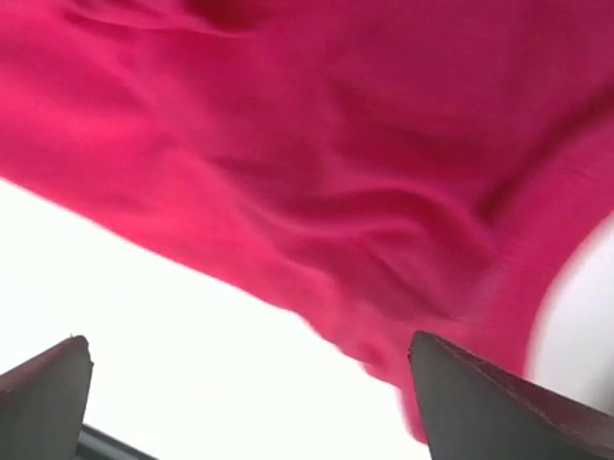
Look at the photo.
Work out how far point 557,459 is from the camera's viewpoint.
3 inches.
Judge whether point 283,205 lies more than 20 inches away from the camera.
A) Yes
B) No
B) No
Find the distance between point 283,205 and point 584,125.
4 inches.
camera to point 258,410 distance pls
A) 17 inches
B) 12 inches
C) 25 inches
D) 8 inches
B) 12 inches
